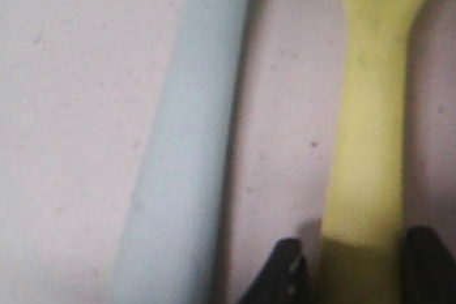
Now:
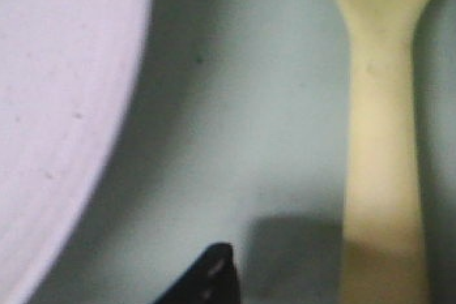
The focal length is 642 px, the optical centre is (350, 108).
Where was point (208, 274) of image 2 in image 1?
on the gripper
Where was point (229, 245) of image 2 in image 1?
on the gripper
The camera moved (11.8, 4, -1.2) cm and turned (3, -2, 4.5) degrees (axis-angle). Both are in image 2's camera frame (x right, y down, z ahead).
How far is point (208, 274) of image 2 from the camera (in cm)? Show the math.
In image 1: it moves with the camera, so can't triangulate
Estimated depth ≈ 9.9 cm
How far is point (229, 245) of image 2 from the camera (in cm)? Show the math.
In image 1: it moves with the camera, so can't triangulate
Estimated depth ≈ 11.2 cm
